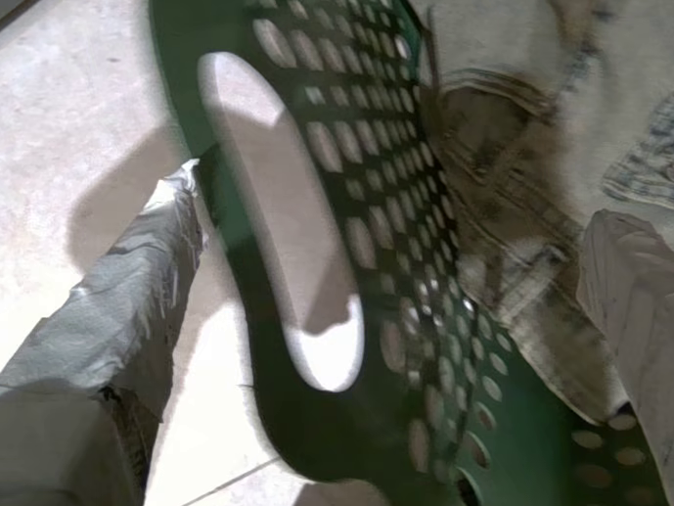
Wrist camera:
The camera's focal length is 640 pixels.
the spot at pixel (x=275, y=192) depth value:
54.9 cm.
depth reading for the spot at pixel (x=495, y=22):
37.7 cm.
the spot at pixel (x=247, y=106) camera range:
54.1 cm.
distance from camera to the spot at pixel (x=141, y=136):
54.5 cm.
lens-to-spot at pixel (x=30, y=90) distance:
54.0 cm.
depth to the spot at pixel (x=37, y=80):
53.9 cm.
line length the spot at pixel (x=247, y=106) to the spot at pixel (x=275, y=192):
7.7 cm.
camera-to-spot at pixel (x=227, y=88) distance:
53.5 cm.
